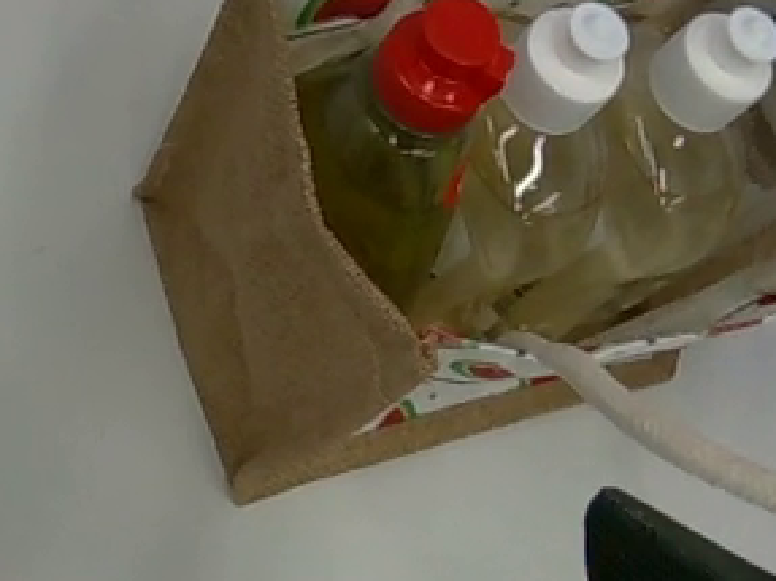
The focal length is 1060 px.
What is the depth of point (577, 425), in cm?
46.8
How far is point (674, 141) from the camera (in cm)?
32.3
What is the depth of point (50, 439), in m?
0.404
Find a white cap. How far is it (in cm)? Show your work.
Position in the image: (709, 68)
Edge pixels: (687, 27), (750, 104)
Apparent span = √((750 − 687)² + (104 − 27)²) = 99 px
Physical span ≈ 2.9 cm
Distance = focal length × physical span / apparent span = 1060 × 2.9 / 99 = 31.1 cm
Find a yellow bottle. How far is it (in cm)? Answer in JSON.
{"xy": [390, 117], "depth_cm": 26.8}
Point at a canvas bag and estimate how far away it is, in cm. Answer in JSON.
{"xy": [317, 382], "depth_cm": 32.7}
